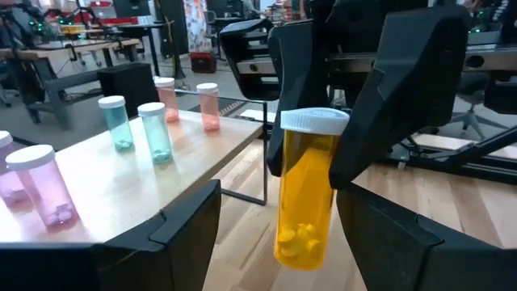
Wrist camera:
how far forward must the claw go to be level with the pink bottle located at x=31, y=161 65 mm
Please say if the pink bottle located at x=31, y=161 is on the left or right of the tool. left
